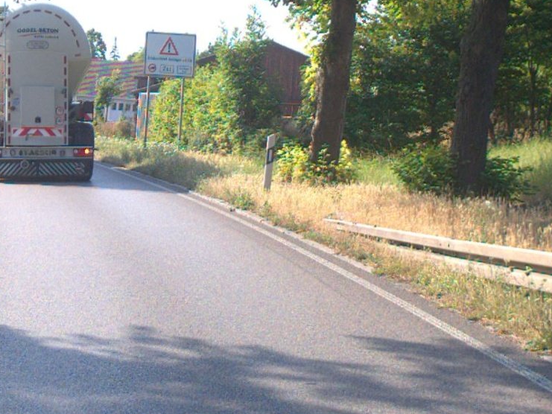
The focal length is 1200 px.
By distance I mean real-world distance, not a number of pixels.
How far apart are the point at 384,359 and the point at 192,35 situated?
91.5ft

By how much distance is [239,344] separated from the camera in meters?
8.20

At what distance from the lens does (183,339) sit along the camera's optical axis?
27.1 feet

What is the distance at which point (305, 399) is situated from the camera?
6.68m

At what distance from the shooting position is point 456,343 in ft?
27.7

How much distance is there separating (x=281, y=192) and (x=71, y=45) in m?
8.57

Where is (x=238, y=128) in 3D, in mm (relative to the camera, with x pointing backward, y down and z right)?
(-35766, -2212, -1121)

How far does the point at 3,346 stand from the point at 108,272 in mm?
3595

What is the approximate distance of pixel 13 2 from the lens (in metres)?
25.3

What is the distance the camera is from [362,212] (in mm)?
15345

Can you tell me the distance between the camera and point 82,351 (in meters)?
7.70

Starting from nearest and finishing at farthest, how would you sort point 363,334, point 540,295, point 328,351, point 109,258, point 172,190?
point 328,351 → point 363,334 → point 540,295 → point 109,258 → point 172,190

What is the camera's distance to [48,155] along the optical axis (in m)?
25.5

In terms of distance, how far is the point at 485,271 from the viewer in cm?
1094

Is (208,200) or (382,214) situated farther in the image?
(208,200)

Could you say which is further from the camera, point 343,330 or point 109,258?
point 109,258

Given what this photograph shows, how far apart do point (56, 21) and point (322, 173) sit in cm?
776

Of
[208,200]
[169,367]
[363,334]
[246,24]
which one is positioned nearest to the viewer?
[169,367]

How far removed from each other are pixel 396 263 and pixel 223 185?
9339mm

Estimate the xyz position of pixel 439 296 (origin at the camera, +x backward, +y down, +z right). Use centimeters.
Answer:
(-1069, 72, 139)

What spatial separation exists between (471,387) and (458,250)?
16.5 ft

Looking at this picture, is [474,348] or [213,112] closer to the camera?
[474,348]

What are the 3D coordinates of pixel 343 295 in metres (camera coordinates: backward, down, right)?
(-10.47, 0.72, 0.56)
